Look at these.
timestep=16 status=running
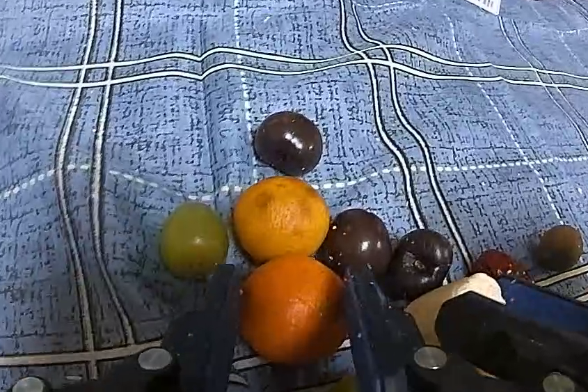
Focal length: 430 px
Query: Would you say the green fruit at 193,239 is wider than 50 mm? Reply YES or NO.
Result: NO
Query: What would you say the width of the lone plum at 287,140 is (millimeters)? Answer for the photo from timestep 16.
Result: 29
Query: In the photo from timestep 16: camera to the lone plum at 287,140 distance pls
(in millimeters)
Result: 173
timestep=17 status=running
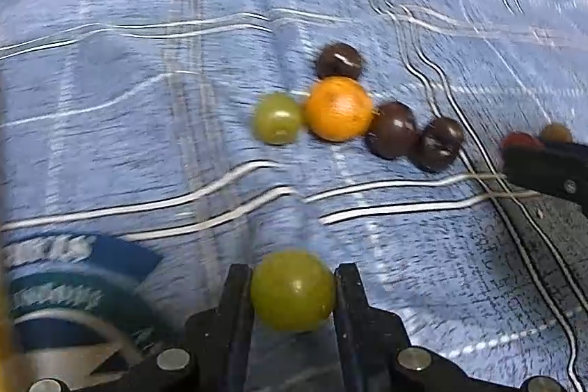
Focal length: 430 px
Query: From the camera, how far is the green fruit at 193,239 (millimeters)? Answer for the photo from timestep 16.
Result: 137
